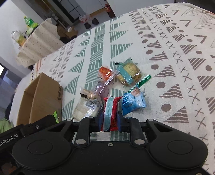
Depth reading at the cardboard box at pixel (44, 97)? I need it in centimetres.
22.1 centimetres.
Which of point (32, 49) and the orange packet at pixel (105, 72) is the camera farther from?
Point (32, 49).
Which is farther away in this picture, the teal-banded cracker pack at pixel (128, 73) or point (110, 117)?
The teal-banded cracker pack at pixel (128, 73).
What's the z-distance of point (132, 130) from the camera? I need it in centimetres.
7.2 centimetres.
Depth to point (71, 82), please. I need it in centimetres.
30.6 centimetres.
How far off is point (69, 52) from whoever took this picture? I need it in centimetres.
44.9 centimetres.
Guess how far point (55, 36) is from the lens. I need it in centimetres.
77.3 centimetres.
